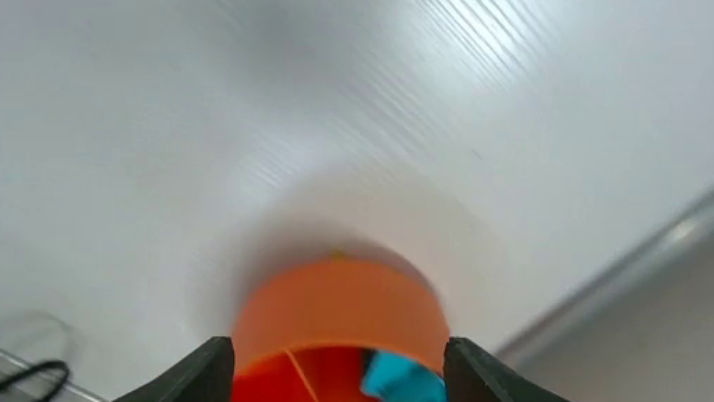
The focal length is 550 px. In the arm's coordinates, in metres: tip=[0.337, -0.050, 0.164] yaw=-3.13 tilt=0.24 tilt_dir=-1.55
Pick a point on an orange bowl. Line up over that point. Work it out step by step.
Orange bowl: at (335, 306)
Going straight down, the gripper lands at: (340, 117)
Offset right in the picture ≈ -0.003 m
Offset up in the picture ≈ -0.078 m
Picture right, in the arm's axes = (cos(yaw), sin(yaw)) = (cos(-3.13), sin(-3.13)) = (-1.000, -0.012)
Picture up, in the arm's axes = (-sin(yaw), cos(yaw)) = (0.012, -1.000)
Move = offset right × picture right + offset up × picture up = -0.003 × (-1.000, -0.012) + (-0.078) × (0.012, -1.000) = (0.002, 0.078) m
Target = tip + move = (0.337, -0.050) + (0.002, 0.078) = (0.339, 0.028) m
Length of the move = √(0.002² + 0.078²) = 0.078 m
Lined up to begin with (within 0.02 m)? 0.078 ≥ 0.02, so no
